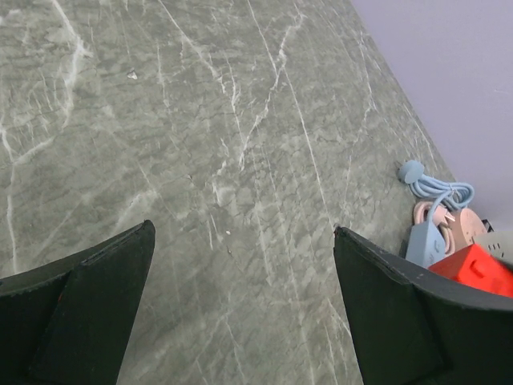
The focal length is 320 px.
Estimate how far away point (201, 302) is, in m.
0.231
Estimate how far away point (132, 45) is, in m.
0.281
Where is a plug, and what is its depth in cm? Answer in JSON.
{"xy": [426, 245], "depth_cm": 40.0}
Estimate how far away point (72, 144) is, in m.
0.217
